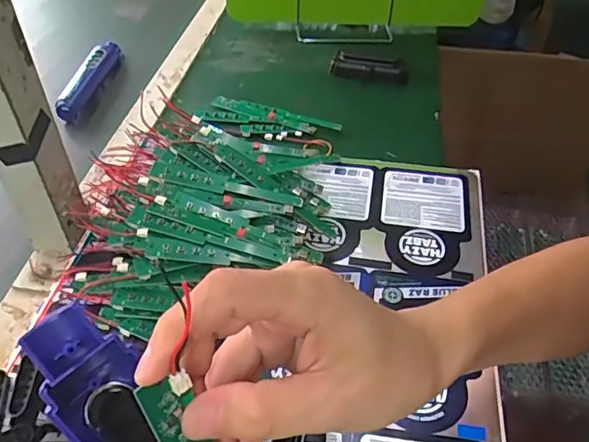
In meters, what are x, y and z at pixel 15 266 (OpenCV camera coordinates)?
(-0.264, 0.043, 0.506)

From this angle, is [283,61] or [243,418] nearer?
[243,418]

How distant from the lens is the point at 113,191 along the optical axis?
1.583 ft

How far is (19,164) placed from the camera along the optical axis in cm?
42.4

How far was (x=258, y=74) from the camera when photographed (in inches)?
29.60

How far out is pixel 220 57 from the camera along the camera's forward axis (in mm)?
760

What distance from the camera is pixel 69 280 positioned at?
457 mm

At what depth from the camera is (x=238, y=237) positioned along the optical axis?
1.484 ft

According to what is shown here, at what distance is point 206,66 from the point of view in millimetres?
748

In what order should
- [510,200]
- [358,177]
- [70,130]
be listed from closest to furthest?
1. [358,177]
2. [70,130]
3. [510,200]

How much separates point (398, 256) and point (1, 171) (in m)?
0.35

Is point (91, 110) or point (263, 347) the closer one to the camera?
point (263, 347)

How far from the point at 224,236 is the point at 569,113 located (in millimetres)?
1005

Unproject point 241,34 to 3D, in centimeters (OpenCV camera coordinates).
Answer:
(-8.3, -29.5, 82.4)

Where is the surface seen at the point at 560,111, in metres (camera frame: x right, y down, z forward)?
(0.594, -0.244, 1.137)

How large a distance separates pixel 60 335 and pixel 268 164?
1.104ft

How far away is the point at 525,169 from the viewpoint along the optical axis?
50.01 inches

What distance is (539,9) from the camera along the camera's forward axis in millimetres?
1637

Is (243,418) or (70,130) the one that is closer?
(243,418)

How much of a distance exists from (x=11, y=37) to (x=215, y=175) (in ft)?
0.64

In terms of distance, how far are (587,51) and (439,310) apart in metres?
2.59

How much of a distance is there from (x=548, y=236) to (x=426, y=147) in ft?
1.36

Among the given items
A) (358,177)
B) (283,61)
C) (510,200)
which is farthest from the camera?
(510,200)
